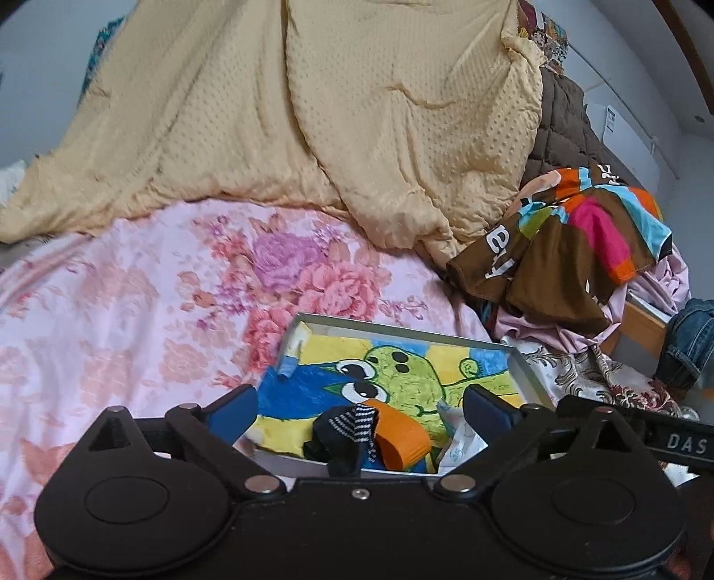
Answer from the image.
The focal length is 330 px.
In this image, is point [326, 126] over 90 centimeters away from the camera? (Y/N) N
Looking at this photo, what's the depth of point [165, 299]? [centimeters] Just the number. 37.7
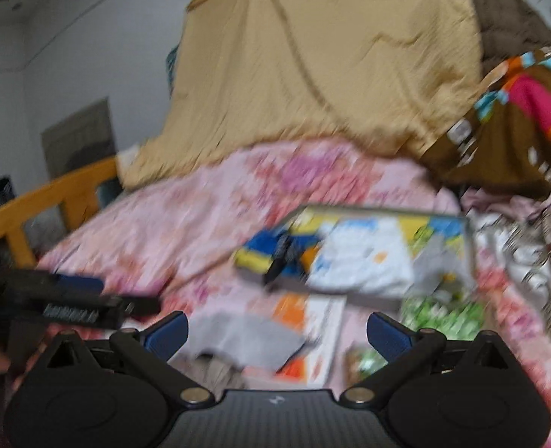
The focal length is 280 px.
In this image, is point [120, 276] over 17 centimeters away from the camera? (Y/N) Y
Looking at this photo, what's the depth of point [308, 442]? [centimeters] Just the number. 3.9
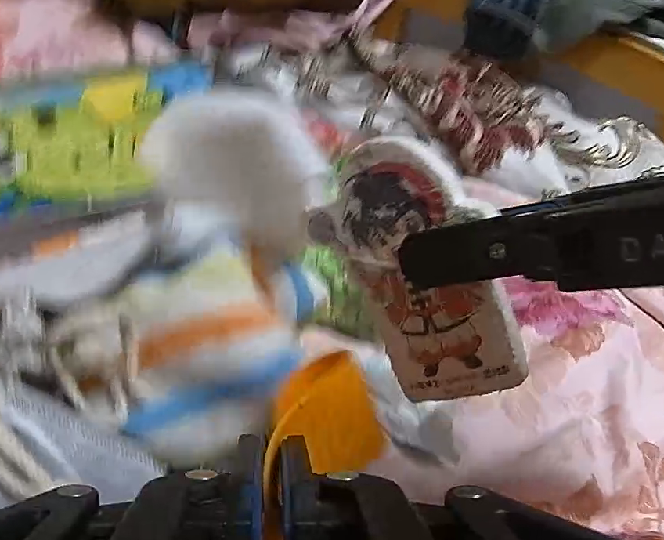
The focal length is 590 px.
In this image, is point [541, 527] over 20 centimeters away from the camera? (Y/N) N
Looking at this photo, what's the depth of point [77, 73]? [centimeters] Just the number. 53.1
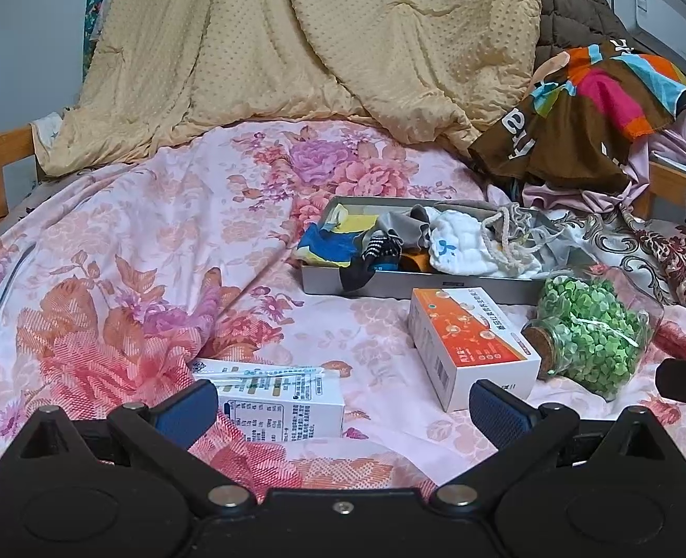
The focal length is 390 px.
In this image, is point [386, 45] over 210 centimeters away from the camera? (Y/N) N
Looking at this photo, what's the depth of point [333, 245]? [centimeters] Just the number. 53.6
